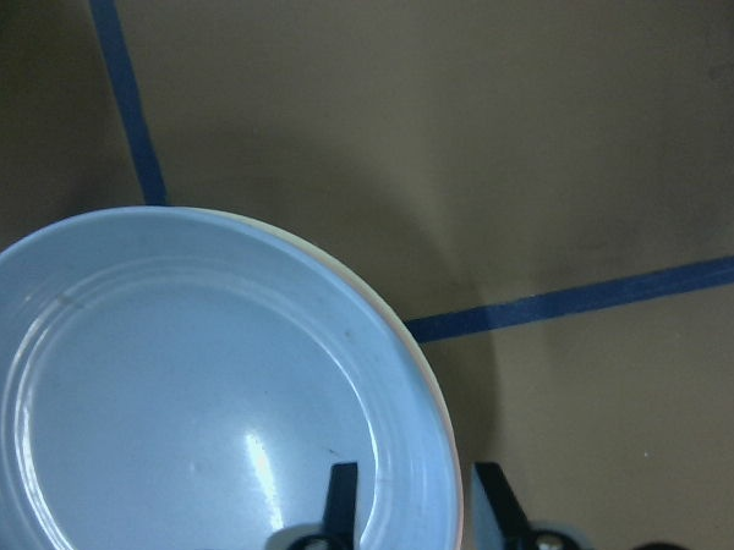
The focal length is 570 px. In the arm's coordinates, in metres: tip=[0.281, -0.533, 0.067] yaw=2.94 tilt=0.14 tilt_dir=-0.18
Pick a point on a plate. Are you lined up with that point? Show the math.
Plate: pixel (184, 363)
Going straight down, the gripper lands at: (422, 442)
Offset right in the image ≈ -0.095 m
Offset up in the image ≈ 0.025 m
Image right, in the arm's axes = (cos(yaw), sin(yaw)) = (cos(2.94), sin(2.94)) = (-0.980, 0.200)
Image up, in the arm's axes = (-sin(yaw), cos(yaw)) = (-0.200, -0.980)
Move = offset right * image right + offset up * image up = -0.095 * (-0.980, 0.200) + 0.025 * (-0.200, -0.980) = (0.088, -0.044) m
Target = tip + move = (0.281, -0.533) + (0.088, -0.044) = (0.369, -0.577) m
Length of the move = sqrt(0.088^2 + (-0.044)^2) = 0.098 m
Lined up (within 0.02 m)? 0.098 >= 0.02, so no
